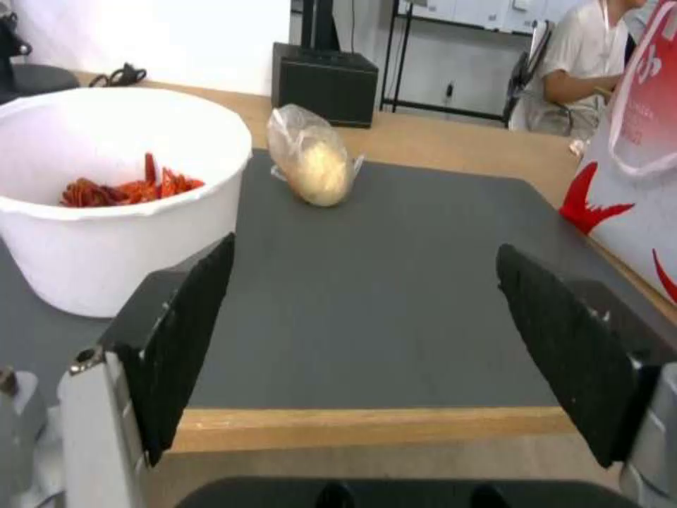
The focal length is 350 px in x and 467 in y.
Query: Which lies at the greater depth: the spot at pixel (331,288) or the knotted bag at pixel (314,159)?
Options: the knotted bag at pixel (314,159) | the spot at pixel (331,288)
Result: the knotted bag at pixel (314,159)
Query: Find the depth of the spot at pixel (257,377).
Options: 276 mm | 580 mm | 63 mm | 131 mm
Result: 276 mm
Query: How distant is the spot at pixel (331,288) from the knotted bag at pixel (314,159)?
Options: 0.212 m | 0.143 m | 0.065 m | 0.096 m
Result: 0.143 m
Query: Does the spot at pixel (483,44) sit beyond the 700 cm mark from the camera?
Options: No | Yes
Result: No
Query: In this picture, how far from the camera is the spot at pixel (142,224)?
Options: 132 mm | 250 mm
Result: 250 mm
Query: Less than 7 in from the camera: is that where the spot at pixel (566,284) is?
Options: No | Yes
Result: Yes
